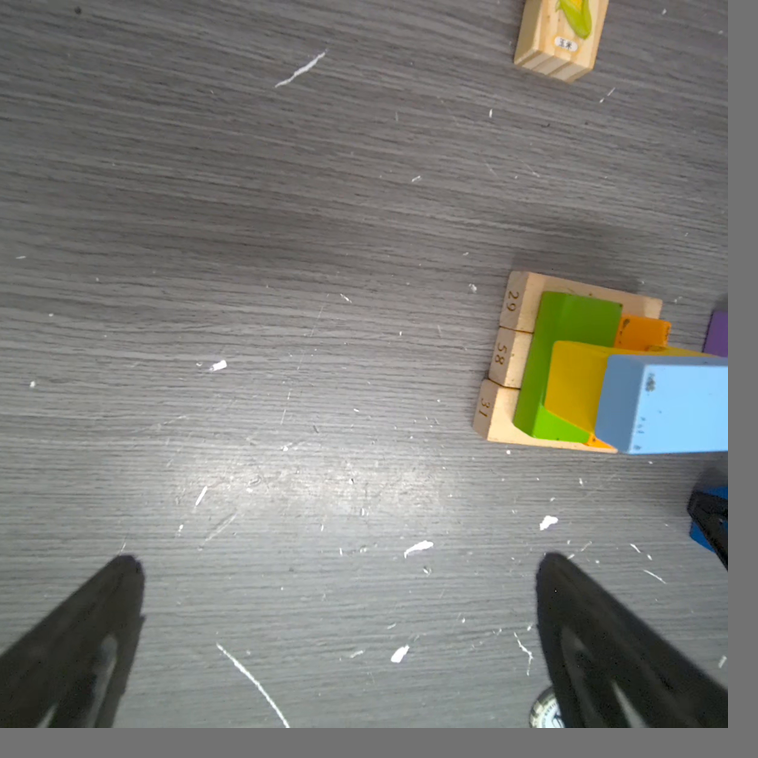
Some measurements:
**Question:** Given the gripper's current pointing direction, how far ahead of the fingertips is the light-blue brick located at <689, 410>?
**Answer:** approx. 0.048 m

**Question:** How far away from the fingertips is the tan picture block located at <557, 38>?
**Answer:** approx. 0.204 m

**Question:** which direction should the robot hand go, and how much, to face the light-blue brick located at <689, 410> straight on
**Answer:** right by 0.119 m, up by 0.010 m

